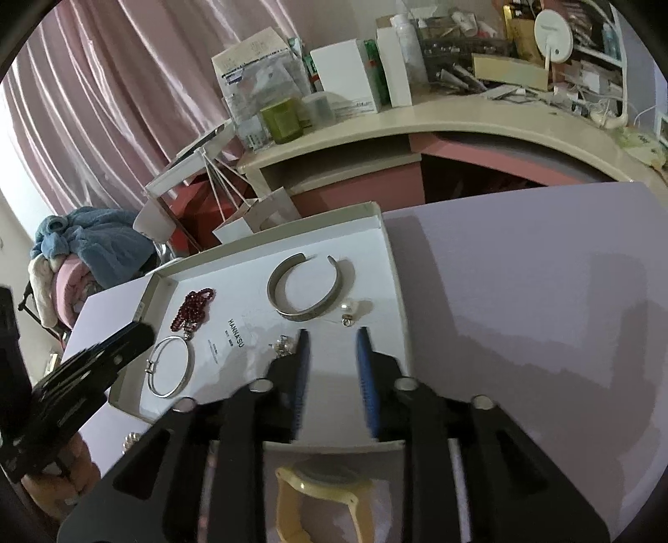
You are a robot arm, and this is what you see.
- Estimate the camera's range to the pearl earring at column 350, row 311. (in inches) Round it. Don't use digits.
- Seven inches.
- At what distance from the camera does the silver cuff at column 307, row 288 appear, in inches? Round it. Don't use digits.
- Eight inches.
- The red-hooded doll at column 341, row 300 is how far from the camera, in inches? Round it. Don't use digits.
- Can't see any red-hooded doll.
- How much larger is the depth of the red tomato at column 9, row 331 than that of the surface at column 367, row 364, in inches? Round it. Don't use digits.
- Not in frame.
